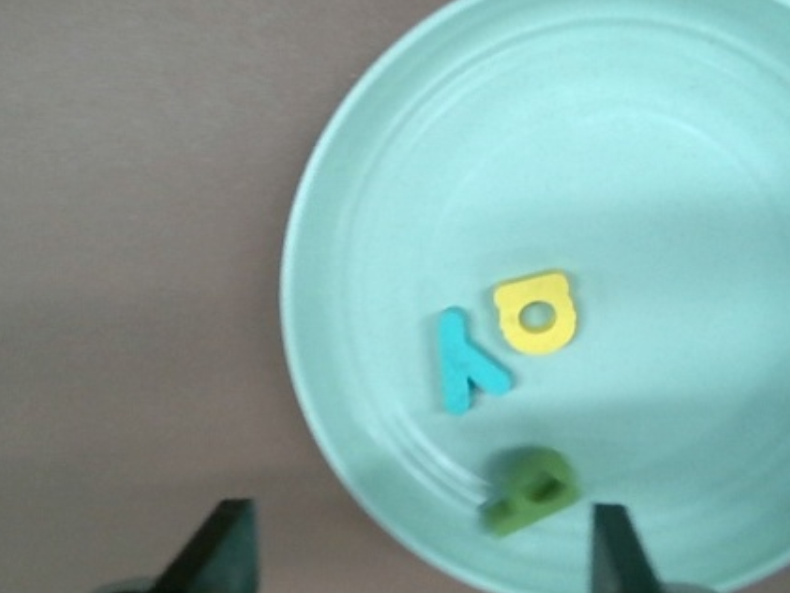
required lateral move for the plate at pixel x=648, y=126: right
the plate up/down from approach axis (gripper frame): up by 9.6cm
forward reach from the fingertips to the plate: 7.4cm
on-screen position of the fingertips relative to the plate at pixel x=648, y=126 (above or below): below
